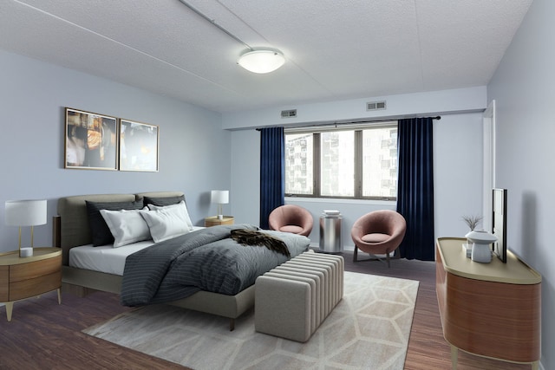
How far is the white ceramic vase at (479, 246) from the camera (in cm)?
243.6
